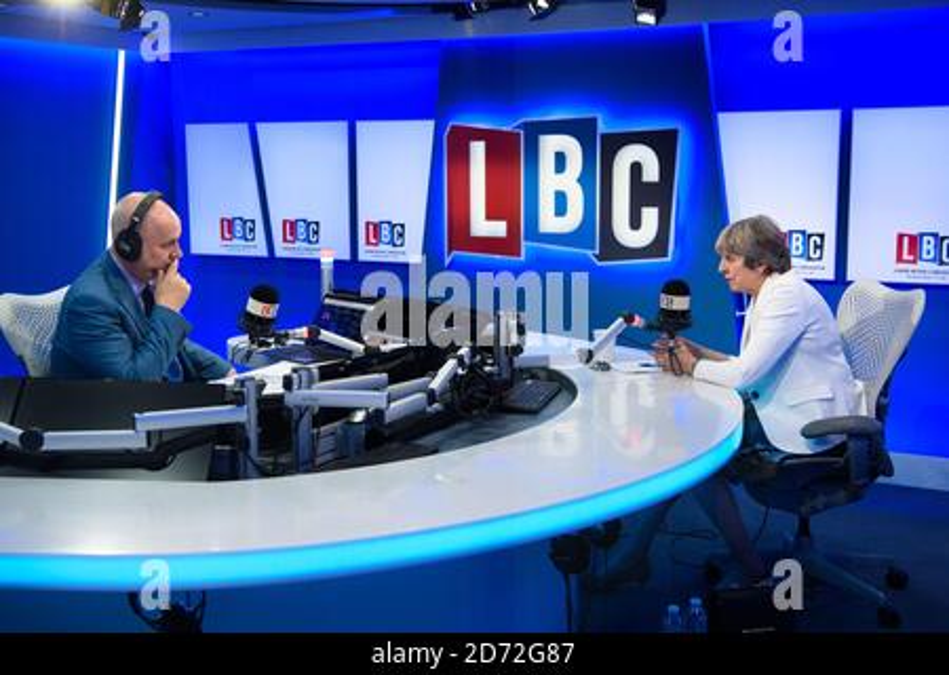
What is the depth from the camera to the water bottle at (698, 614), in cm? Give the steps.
Edges: (697, 596), (697, 632)
Physical size across the line of sight ≈ 12.1 cm
Apparent size = 632 − 596 = 36 px
Focal length ≈ 970 px
Distance from the camera = focal length × physical size ÷ apparent size = 970 × 12.1 ÷ 36 = 326.0 cm
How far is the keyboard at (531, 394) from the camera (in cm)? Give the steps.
Edges: (502, 407), (561, 385)
Physical size across the line of sight ≈ 20.2 cm
Apparent size = √((561 − 502)² + (407 − 385)²) = 63 px
Distance from the camera = focal length × physical size ÷ apparent size = 970 × 20.2 ÷ 63 = 311.0 cm
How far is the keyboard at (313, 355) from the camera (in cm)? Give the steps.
Edges: (264, 354), (349, 353)
Physical size across the line of sight ≈ 34.0 cm
Apparent size = √((349 − 264)² + (354 − 353)²) = 85 px
Distance from the camera = focal length × physical size ÷ apparent size = 970 × 34.0 ÷ 85 = 388.0 cm
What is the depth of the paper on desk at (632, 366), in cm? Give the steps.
Edges: (610, 367), (660, 367)
Physical size across the line of sight ≈ 19.1 cm
Apparent size = 660 − 610 = 50 px
Distance from the camera = focal length × physical size ÷ apparent size = 970 × 19.1 ÷ 50 = 370.5 cm
